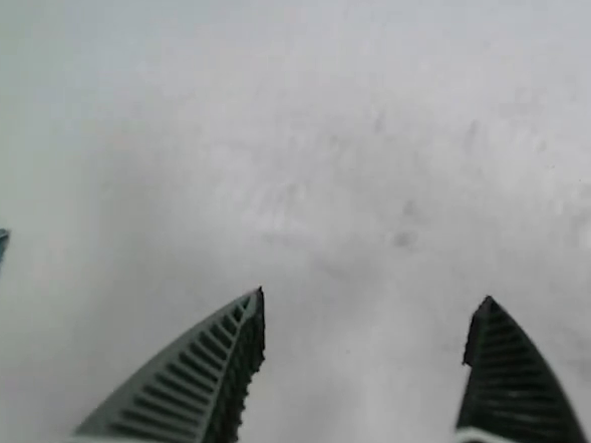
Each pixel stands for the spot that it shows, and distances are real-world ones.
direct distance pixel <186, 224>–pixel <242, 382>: 3 inches
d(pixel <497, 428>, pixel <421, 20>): 6 inches
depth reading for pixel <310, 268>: 6 inches
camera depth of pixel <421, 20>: 7 inches
